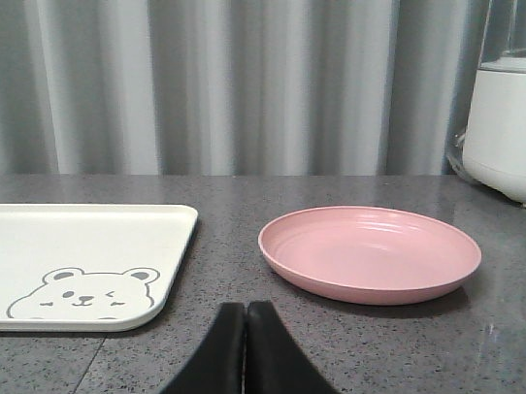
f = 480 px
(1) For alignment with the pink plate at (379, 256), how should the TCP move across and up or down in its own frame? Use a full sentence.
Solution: The gripper should go 13.2 cm to the right and 13.1 cm down.
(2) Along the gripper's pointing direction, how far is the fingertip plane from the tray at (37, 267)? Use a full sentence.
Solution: The axial distance from the jaws to the tray at (37, 267) is 31.4 cm.
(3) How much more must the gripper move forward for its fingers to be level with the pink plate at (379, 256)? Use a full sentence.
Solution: Projected onto the approach axis, the distance from the fingertips to the pink plate at (379, 256) comes to 32.0 cm.
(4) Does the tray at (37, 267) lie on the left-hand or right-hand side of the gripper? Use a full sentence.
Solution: To reach the tray at (37, 267), the hand has to go left.
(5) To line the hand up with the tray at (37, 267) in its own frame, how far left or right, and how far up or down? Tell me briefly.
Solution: Go 19.6 cm to the left and 13.7 cm down.
